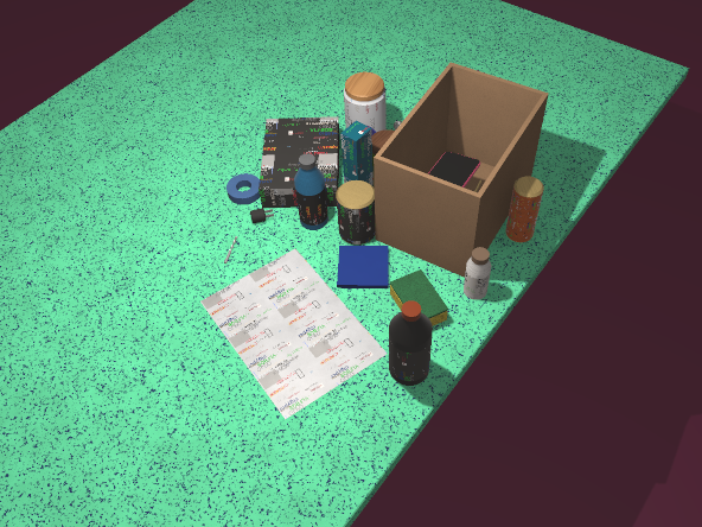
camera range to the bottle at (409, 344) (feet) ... 3.8
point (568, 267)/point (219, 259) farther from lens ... point (568, 267)
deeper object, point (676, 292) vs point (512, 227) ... point (676, 292)
